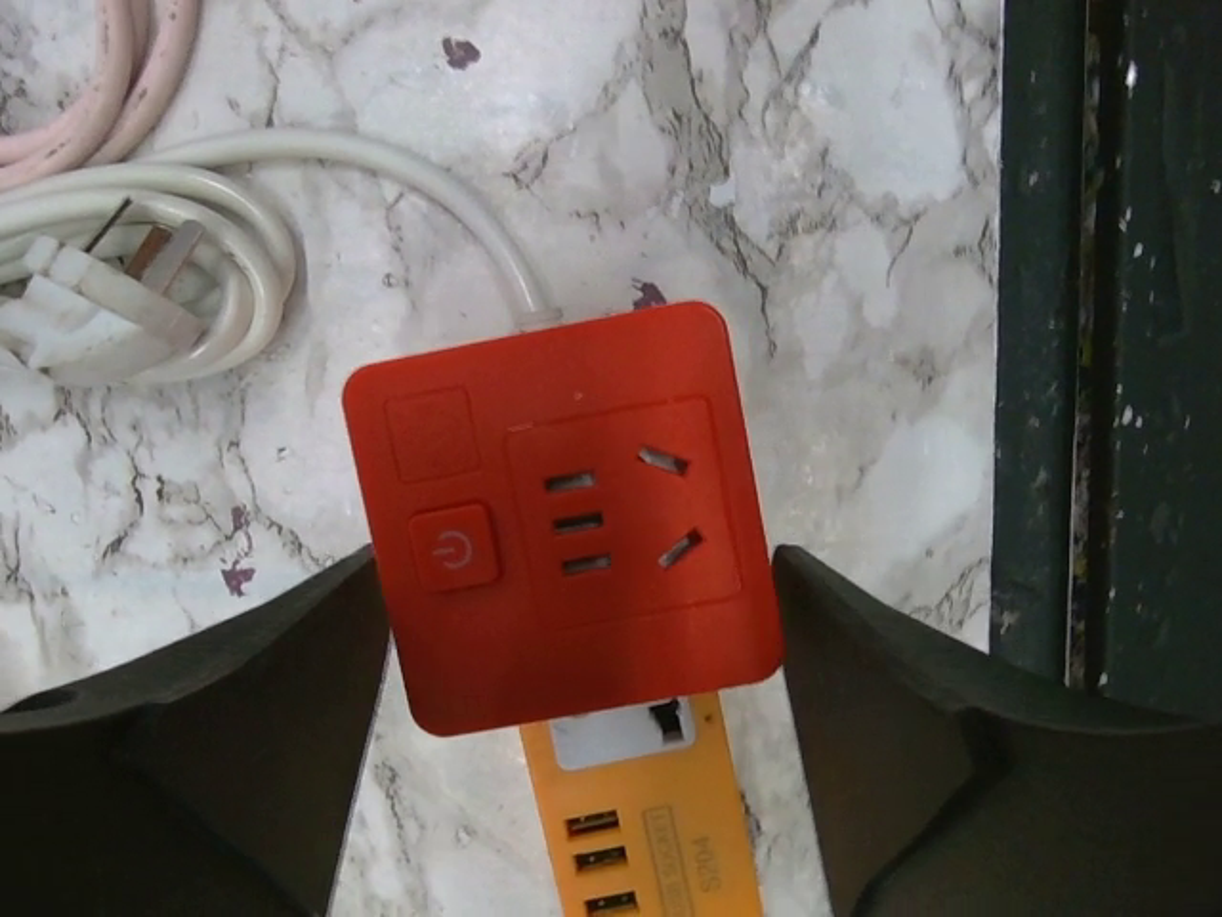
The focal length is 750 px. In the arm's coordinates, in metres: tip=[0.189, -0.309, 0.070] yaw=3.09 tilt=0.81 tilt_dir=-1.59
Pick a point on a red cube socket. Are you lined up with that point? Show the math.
Red cube socket: pixel (558, 482)
Going straight down, the gripper lands at: (583, 562)
Offset right in the picture ≈ 0.000 m
Offset up in the picture ≈ 0.019 m
Picture right, in the arm's axes = (cos(yaw), sin(yaw)) = (cos(3.09), sin(3.09)) = (-0.999, 0.052)
Picture up, in the arm's axes = (-sin(yaw), cos(yaw)) = (-0.052, -0.999)
Move = offset right · picture right + offset up · picture up = 0.000 · (-0.999, 0.052) + 0.019 · (-0.052, -0.999) = (-0.001, -0.019) m
Target = tip + move = (0.189, -0.309) + (-0.001, -0.019) = (0.188, -0.328) m
Distance to move = √((-0.001)² + (-0.019)²) = 0.019 m
Lined up (within 0.02 m)? 0.019 < 0.02, so yes
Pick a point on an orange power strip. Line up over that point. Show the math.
Orange power strip: pixel (646, 830)
Going straight down, the gripper lands at: (583, 562)
Offset right in the picture ≈ 0.013 m
Offset up in the picture ≈ -0.071 m
Picture right, in the arm's axes = (cos(yaw), sin(yaw)) = (cos(3.09), sin(3.09)) = (-0.999, 0.052)
Picture up, in the arm's axes = (-sin(yaw), cos(yaw)) = (-0.052, -0.999)
Move = offset right · picture right + offset up · picture up = 0.013 · (-0.999, 0.052) + (-0.071) · (-0.052, -0.999) = (-0.009, 0.072) m
Target = tip + move = (0.189, -0.309) + (-0.009, 0.072) = (0.180, -0.237) m
Distance to move = √((-0.009)² + 0.072²) = 0.073 m
Already lined up (within 0.02 m)? 0.073 ≥ 0.02, so no
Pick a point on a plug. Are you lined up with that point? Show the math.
Plug: pixel (90, 323)
Going straight down, the gripper lands at: (583, 562)
Offset right in the picture ≈ -0.105 m
Offset up in the picture ≈ 0.049 m
Picture right, in the arm's axes = (cos(yaw), sin(yaw)) = (cos(3.09), sin(3.09)) = (-0.999, 0.052)
Picture up, in the arm's axes = (-sin(yaw), cos(yaw)) = (-0.052, -0.999)
Move = offset right · picture right + offset up · picture up = -0.105 · (-0.999, 0.052) + 0.049 · (-0.052, -0.999) = (0.102, -0.054) m
Target = tip + move = (0.189, -0.309) + (0.102, -0.054) = (0.291, -0.363) m
Distance to move = √(0.102² + (-0.054)²) = 0.115 m
Lined up (within 0.02 m)? 0.115 ≥ 0.02, so no
